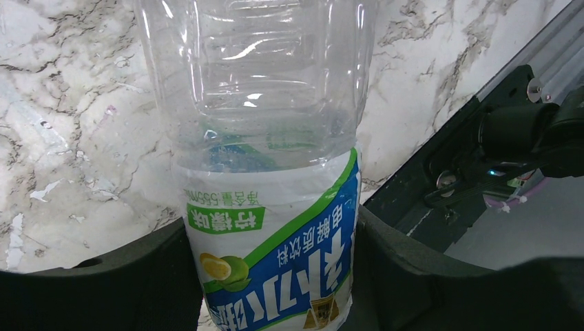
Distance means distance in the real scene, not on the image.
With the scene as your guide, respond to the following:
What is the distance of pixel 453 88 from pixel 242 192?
32.3 cm

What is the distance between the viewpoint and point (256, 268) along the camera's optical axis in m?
0.091

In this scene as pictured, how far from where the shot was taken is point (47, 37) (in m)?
0.183

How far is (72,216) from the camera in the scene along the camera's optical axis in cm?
19.9

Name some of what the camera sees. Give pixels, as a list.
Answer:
- clear plastic bottle (264, 124)

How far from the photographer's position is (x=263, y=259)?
0.090 meters

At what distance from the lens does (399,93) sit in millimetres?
297

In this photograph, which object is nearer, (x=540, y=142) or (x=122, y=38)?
(x=122, y=38)

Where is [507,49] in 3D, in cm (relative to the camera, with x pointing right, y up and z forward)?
(25.6, 14.4, 35.5)

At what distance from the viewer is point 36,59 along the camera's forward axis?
7.17 inches

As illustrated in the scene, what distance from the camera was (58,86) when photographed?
7.39 inches

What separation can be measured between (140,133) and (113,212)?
2.31 inches

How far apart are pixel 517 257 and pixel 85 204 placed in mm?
504

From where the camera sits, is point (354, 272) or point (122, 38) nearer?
point (354, 272)

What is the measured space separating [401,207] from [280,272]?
0.827 ft

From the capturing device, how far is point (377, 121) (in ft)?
0.952

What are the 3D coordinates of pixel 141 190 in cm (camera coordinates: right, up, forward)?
(-11.0, -1.5, 21.4)

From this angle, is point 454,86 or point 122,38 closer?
point 122,38
